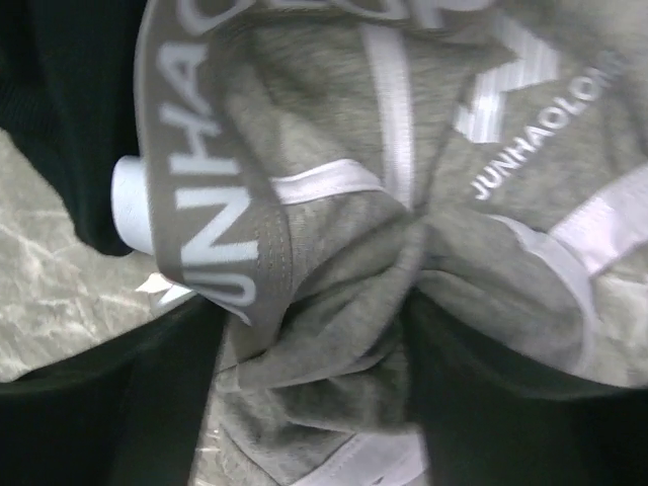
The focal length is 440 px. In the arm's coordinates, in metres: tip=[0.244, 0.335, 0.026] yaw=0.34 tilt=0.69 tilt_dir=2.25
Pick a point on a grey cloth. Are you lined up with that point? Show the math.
Grey cloth: at (626, 313)
Spot straight below the gripper: (312, 296)
Gap right in the picture ≈ 0.100 m
Gap up in the picture ≈ -0.002 m
Picture right, in the arm's axes = (cos(yaw), sin(yaw)) = (cos(0.34), sin(0.34)) = (0.943, 0.333)
Picture up, in the arm's axes = (-sin(yaw), cos(yaw)) = (-0.333, 0.943)
Move = gap right × picture right + gap up × picture up = 0.100 × (0.943, 0.333) + (-0.002) × (-0.333, 0.943) = (0.095, 0.031) m
Target = tip + move = (0.244, 0.335) + (0.095, 0.031) = (0.339, 0.366) m
Length of the move = √(0.095² + 0.031²) = 0.100 m
Lined up (within 0.02 m)? 0.100 ≥ 0.02, so no
